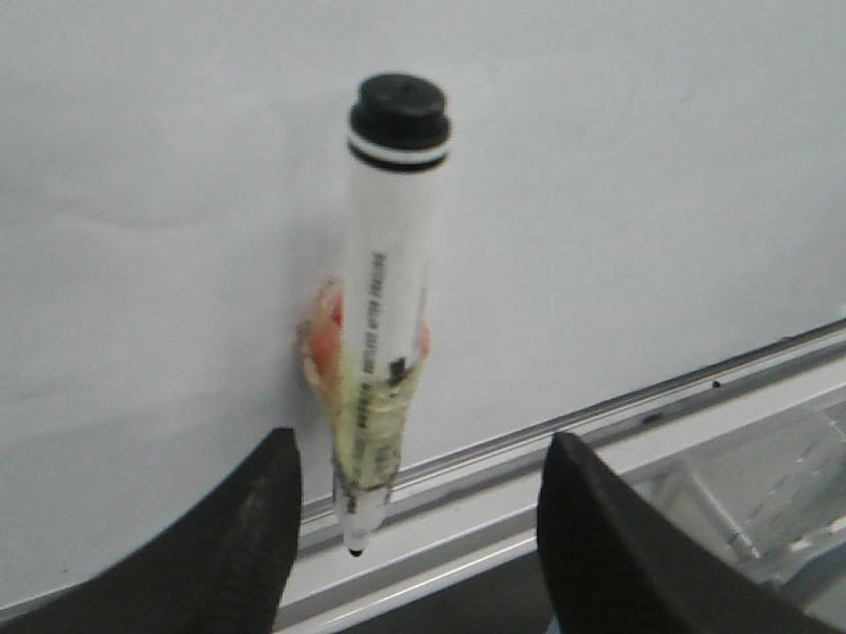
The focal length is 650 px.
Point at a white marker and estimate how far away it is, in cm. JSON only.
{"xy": [398, 122], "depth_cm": 9.6}
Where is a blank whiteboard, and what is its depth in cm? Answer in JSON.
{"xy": [641, 225], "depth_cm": 17.3}
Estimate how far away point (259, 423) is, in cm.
16.5
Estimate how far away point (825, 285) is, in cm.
24.5
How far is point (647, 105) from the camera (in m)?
0.14
